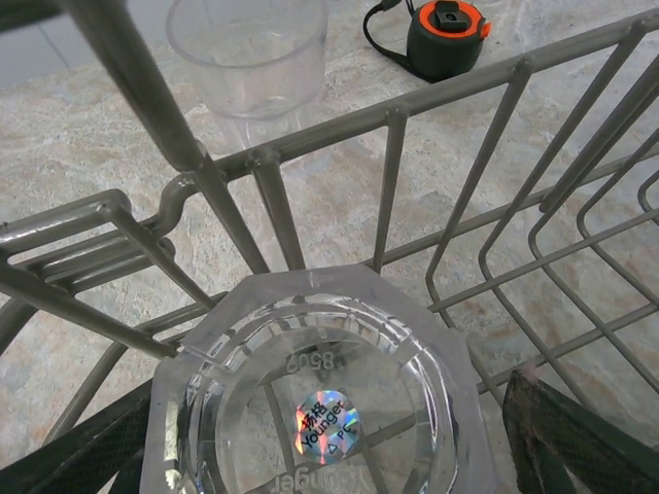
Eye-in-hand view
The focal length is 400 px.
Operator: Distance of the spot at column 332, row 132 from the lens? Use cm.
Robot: 8.0 cm from the camera.
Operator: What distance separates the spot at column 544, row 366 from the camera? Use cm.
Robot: The depth is 21.0 cm.
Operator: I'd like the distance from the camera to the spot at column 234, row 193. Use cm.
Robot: Depth: 26.5 cm.
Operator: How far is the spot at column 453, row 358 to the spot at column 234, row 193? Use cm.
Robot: About 20.9 cm, straight-line.
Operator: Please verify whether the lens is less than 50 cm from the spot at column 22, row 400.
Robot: Yes
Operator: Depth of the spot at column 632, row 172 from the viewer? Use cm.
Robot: Approximately 26.3 cm.
